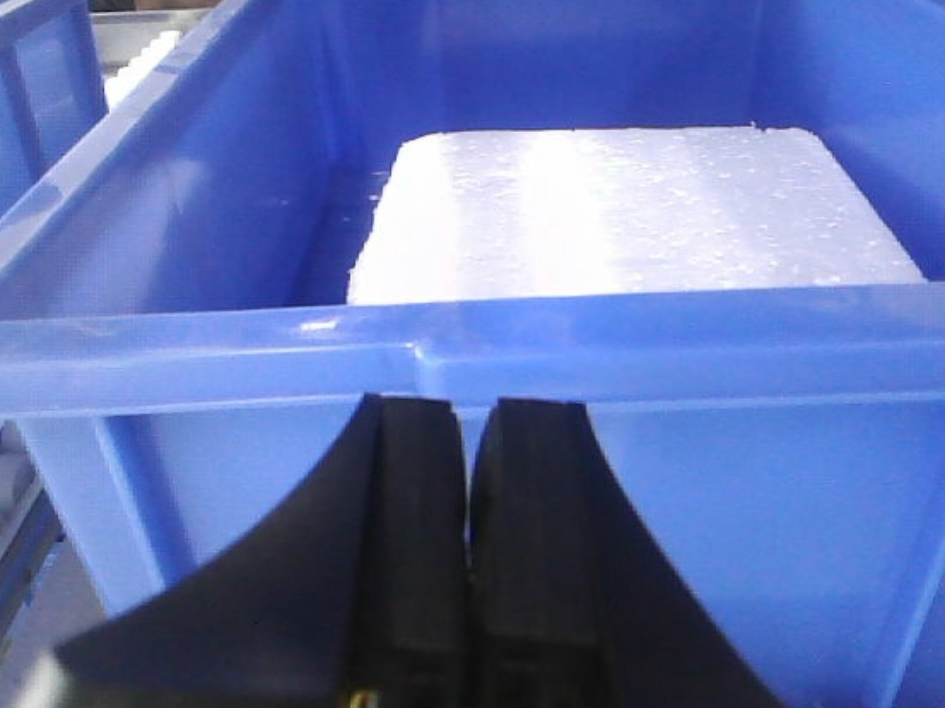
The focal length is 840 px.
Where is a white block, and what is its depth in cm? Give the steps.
Pixel: (487, 214)
Edge pixels: (375, 220), (865, 199)
Size in pixels = sqrt((865 - 375)**2 + (220 - 199)**2) = 490 px
Physical size ~ 23.6 cm
Distance = focal length * physical size / size in pixels = 840 * 23.6 / 490 = 40.5 cm
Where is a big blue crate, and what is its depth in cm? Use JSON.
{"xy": [810, 442], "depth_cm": 19.6}
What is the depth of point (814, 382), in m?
0.166
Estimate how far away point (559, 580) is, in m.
0.083
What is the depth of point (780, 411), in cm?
19.0
